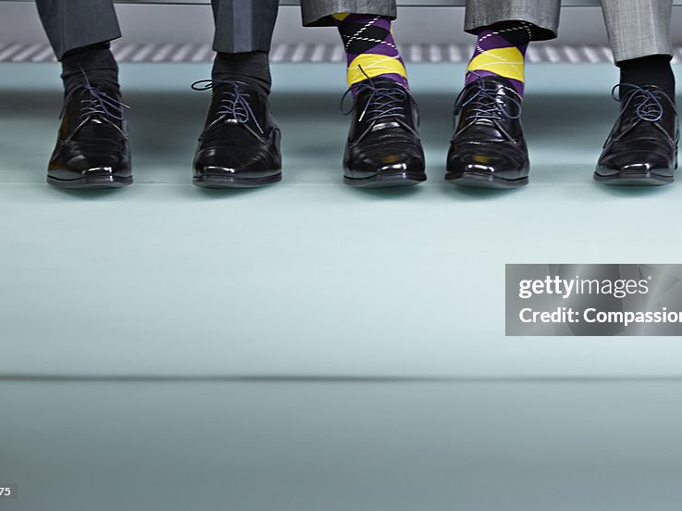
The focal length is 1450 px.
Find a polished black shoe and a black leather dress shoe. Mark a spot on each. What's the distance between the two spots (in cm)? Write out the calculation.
Polished black shoe: at (92, 139), depth ≈ 180.7 cm
Black leather dress shoe: at (489, 138), depth ≈ 179.5 cm
Difference in the image plane ≈ 49.5 cm
Depth difference = 180.7 - 179.5 = 1.2 cm
Straight-line distance = √(difference in the image plane² + depth difference²) = √(49.5² + 1.2²) = 49.5 cm
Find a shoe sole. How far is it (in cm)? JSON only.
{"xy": [233, 181], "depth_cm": 176.0}
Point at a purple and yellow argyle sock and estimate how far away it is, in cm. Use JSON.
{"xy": [370, 49], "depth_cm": 194.6}
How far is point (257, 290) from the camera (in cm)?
160.8
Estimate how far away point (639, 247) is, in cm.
165.2
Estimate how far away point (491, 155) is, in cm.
176.7
